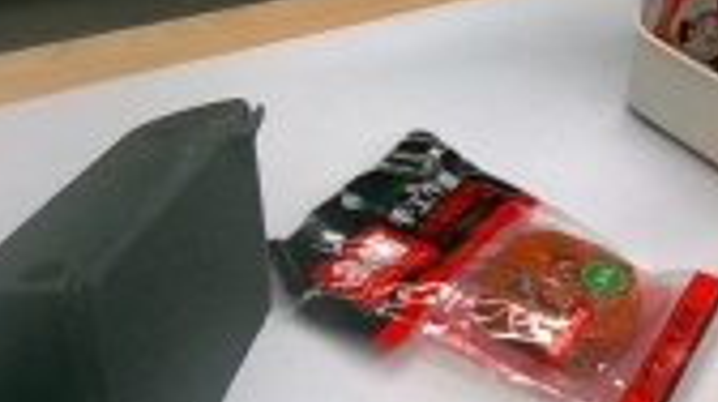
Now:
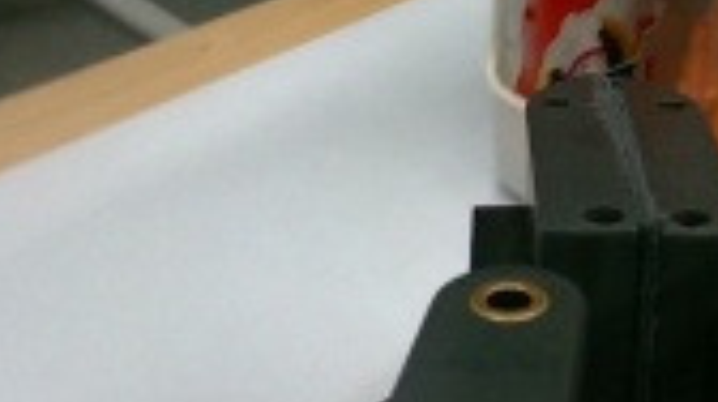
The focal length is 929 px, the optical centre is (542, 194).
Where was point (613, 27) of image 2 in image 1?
out of view
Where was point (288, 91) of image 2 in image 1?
[476, 24]
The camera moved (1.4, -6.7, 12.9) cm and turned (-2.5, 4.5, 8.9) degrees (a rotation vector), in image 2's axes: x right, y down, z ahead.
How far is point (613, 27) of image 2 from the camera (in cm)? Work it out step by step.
Match in image 1: out of view, so can't triangulate
Depth by eye: about 32.0 cm
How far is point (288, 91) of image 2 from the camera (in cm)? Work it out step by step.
Match in image 1: (476, 24)
Lens distortion: small
With the camera's turn undone = (476, 24) rotated by (2.5, -4.5, -8.9) degrees = (372, -2)
Disparity in y = -2 - 91 = -93 px
Pixels from centre = -2 - 194 = -196 px
Depth = (focal length * move down - pixels from centre * move ahead) / disparity = (929 * (-6.7) - (-196) * 12.9) / (-93) = (-6224.3 - (-2528.4)) / (-93) = -3695.9 / (-93) = 39.7 cm
